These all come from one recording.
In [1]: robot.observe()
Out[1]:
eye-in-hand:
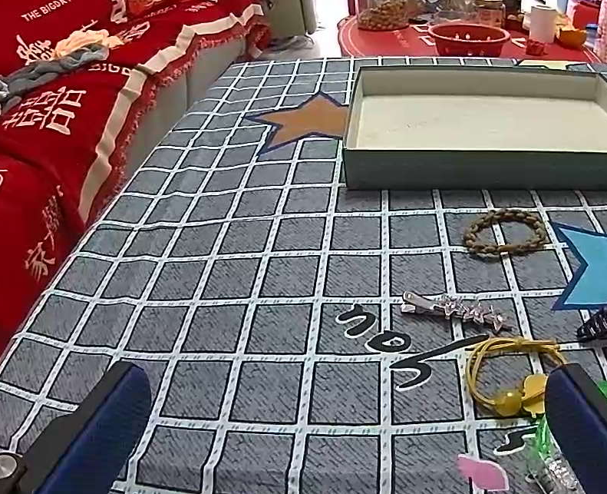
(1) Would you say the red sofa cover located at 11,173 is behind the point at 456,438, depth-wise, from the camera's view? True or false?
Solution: true
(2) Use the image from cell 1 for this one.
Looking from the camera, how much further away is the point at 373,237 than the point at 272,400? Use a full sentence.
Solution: Along the optical axis, the point at 373,237 is offset behind the point at 272,400 by 3.6 in.
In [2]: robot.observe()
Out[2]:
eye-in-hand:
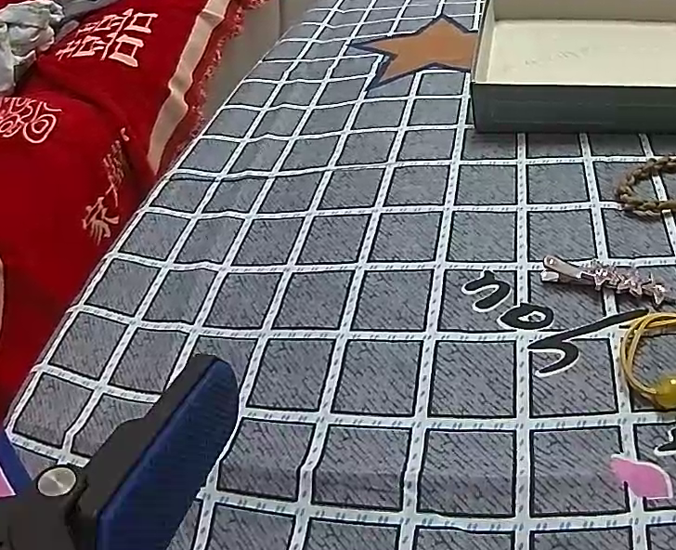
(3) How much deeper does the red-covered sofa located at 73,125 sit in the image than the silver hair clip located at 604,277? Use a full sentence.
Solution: Along the optical axis, the red-covered sofa located at 73,125 is offset behind the silver hair clip located at 604,277 by 24.3 in.
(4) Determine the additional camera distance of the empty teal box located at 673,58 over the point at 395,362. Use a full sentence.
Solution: The offset in depth of the empty teal box located at 673,58 relative to the point at 395,362 is 5.2 in.
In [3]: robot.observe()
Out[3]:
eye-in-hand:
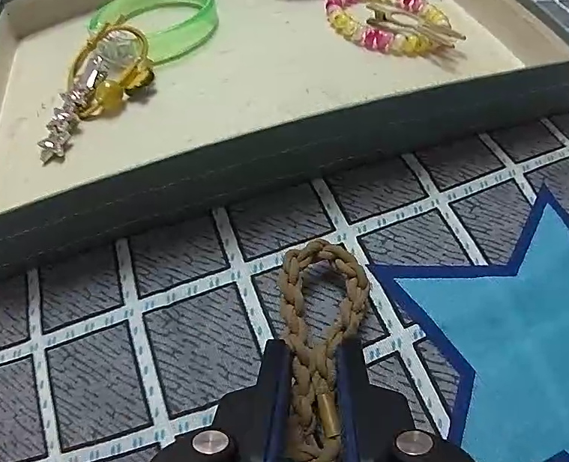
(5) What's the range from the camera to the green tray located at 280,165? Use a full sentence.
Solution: From the look of it, the green tray located at 280,165 is 6.4 in from the camera.
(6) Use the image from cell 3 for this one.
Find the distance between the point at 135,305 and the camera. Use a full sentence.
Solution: The estimated depth of the point at 135,305 from the camera is 5.9 in.
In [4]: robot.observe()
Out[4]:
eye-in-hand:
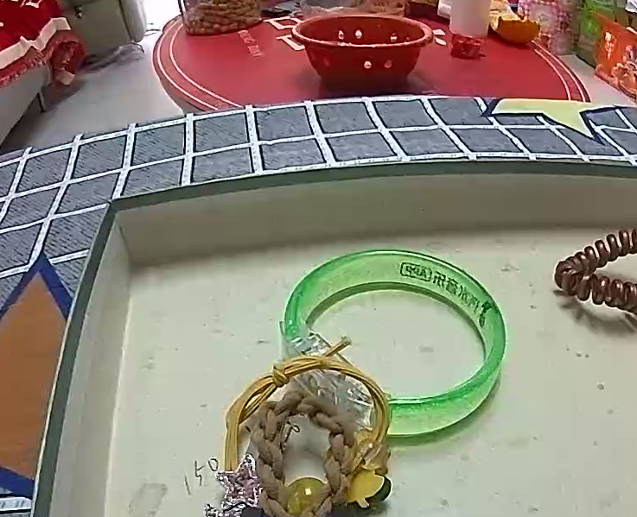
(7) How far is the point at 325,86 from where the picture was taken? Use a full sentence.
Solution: The z-distance from the camera to the point at 325,86 is 27.4 in.
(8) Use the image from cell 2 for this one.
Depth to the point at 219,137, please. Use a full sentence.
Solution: Measured from the camera, the point at 219,137 is 16.2 in away.
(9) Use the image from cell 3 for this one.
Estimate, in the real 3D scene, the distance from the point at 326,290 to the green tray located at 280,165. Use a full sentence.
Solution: As the crow flies, the point at 326,290 to the green tray located at 280,165 is 1.9 in.
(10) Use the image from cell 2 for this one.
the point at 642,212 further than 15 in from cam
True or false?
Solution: false
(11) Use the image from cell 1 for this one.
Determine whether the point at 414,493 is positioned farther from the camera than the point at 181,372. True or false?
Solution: false
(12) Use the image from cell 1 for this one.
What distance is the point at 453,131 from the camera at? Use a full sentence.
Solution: The camera sees the point at 453,131 at a depth of 16.7 in.
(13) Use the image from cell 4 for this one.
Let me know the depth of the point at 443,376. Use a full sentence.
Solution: The camera sees the point at 443,376 at a depth of 6.8 in.
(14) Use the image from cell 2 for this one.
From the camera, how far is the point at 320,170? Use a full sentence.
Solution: The point at 320,170 has a depth from the camera of 14.1 in.
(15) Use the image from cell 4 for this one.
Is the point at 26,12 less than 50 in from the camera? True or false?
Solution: false
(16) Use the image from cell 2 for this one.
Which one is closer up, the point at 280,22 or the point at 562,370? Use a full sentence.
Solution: Of the point at 280,22 and the point at 562,370, the camera is closer to the point at 562,370.
